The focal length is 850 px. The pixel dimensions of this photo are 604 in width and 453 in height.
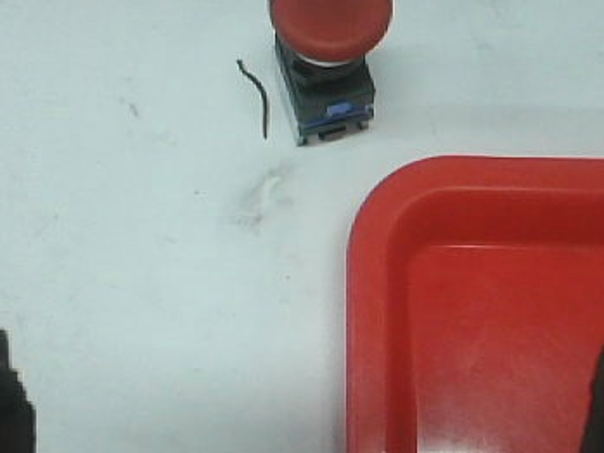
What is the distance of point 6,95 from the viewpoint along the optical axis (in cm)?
32.9

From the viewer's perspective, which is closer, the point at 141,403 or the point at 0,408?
the point at 0,408

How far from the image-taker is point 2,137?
32.4 centimetres

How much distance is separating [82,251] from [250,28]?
11.1cm

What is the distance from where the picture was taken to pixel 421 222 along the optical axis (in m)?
0.296

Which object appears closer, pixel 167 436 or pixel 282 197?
pixel 167 436

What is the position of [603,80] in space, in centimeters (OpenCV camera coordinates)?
(11.9, -5.8, 33.4)

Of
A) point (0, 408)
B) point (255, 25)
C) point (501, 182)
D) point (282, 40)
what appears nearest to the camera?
point (0, 408)

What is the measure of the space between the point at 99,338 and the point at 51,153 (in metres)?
0.074

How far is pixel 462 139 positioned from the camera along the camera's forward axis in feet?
1.069

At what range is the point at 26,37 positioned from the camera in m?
0.337

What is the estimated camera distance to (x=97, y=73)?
1.093ft

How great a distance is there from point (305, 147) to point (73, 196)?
0.291 ft

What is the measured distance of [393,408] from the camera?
0.904 feet

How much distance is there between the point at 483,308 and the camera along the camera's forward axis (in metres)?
0.304

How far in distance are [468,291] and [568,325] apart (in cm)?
3.7

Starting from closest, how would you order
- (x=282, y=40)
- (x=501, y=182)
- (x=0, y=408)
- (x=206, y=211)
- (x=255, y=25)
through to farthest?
1. (x=0, y=408)
2. (x=282, y=40)
3. (x=501, y=182)
4. (x=206, y=211)
5. (x=255, y=25)

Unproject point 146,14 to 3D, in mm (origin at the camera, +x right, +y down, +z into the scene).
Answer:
(-63, -85, 341)

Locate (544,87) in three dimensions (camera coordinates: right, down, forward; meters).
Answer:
(0.096, -0.055, 0.333)

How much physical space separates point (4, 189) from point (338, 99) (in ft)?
0.425

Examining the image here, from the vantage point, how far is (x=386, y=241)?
0.283 meters

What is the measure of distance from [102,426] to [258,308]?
66 mm

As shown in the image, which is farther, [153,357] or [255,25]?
[255,25]
